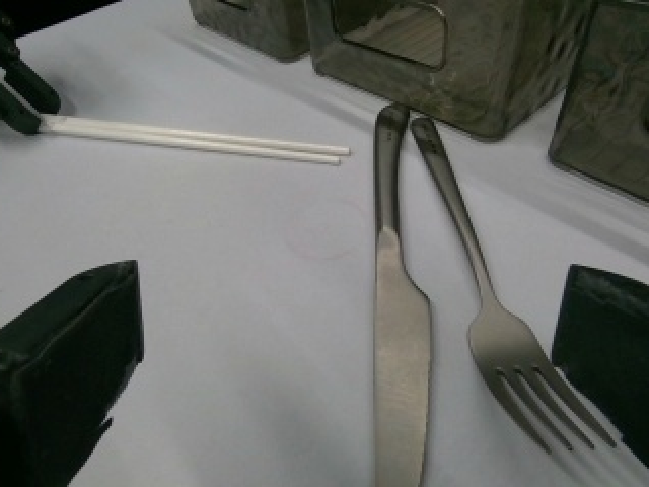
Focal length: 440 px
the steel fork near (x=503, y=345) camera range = 6.2 inches
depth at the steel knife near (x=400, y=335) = 6.5 inches
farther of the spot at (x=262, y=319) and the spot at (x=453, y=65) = The spot at (x=453, y=65)
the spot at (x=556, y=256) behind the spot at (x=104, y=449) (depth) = 1.3 inches
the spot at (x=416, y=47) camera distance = 12.6 inches
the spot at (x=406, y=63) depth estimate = 9.6 inches
